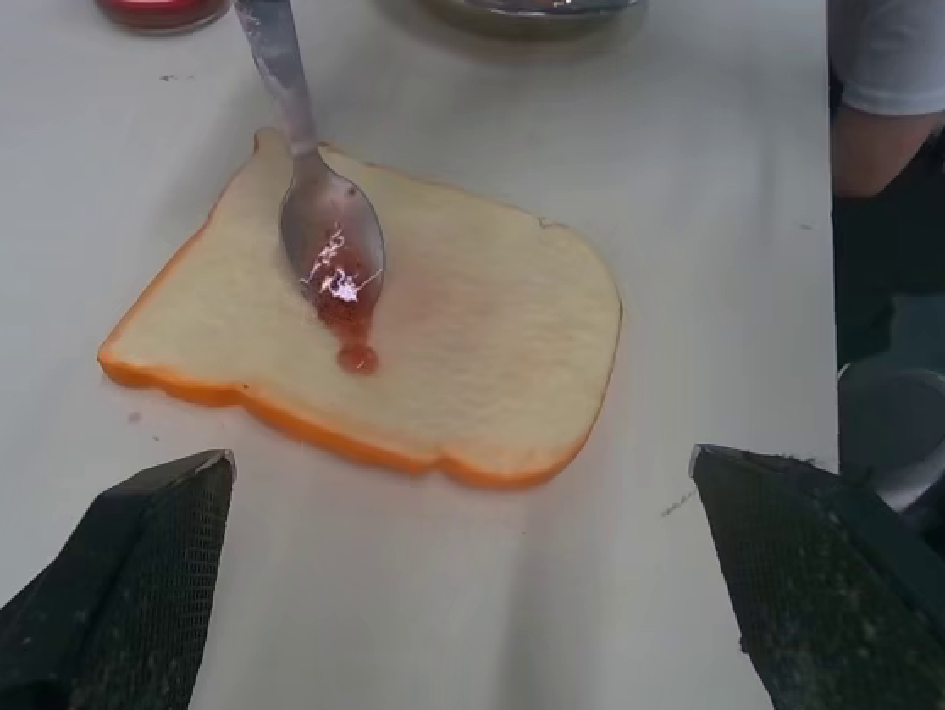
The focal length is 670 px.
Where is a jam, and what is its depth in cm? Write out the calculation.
Pixel: (339, 278)
Opposite edges: (318, 315), (377, 287)
Span in pixels = sqrt((377 - 318)^2 + (315 - 287)^2) = 65 px
Actual span: about 1.9 cm
Depth = focal length * actual span / span in pixels = 670 * 1.9 / 65 = 19.6 cm
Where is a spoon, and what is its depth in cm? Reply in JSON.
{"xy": [326, 204], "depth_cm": 19.4}
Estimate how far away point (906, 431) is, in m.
0.32
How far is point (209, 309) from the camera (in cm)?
19.8
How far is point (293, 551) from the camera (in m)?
0.17
